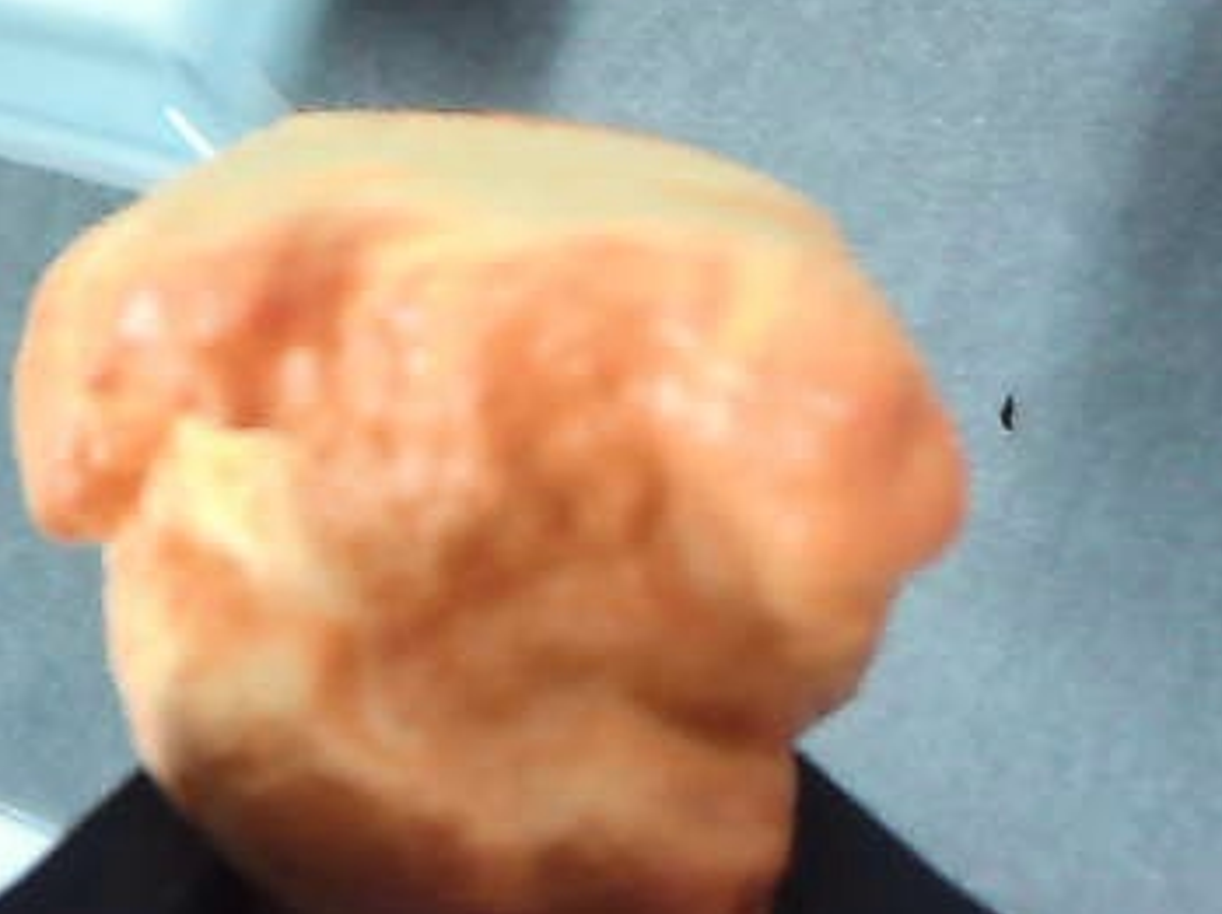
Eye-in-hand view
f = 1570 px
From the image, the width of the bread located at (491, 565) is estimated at 4.6 cm.
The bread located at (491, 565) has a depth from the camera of 7.4 cm.
